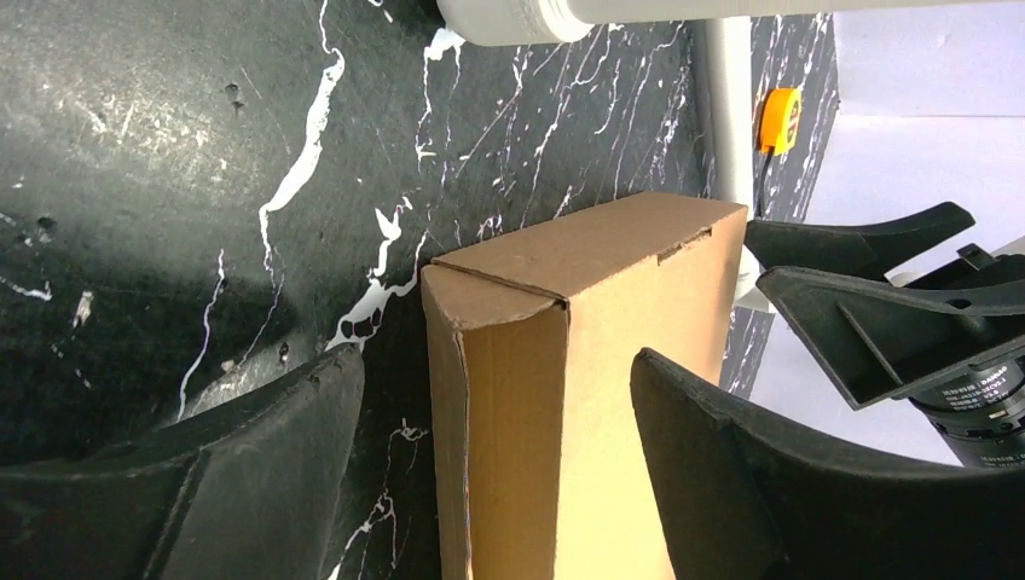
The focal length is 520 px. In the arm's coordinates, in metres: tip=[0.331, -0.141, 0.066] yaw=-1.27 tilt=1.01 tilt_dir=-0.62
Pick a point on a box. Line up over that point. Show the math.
Box: pixel (603, 283)
Where the gripper would land: (455, 343)
Error right in the picture ≈ 0.044 m
Error up in the picture ≈ 0.013 m
Picture right, in the arm's axes = (cos(yaw), sin(yaw)) = (cos(-1.27), sin(-1.27)) = (0.296, -0.955)
Picture up, in the arm's axes = (-sin(yaw), cos(yaw)) = (0.955, 0.296)
Move = error right × picture right + error up × picture up = 0.044 × (0.296, -0.955) + 0.013 × (0.955, 0.296) = (0.025, -0.038) m
New position = tip + move = (0.331, -0.141) + (0.025, -0.038) = (0.356, -0.179) m
Length of the move = √(0.025² + (-0.038)²) = 0.045 m
Lined up before moving (within 0.02 m)? 0.045 ≥ 0.02, so no
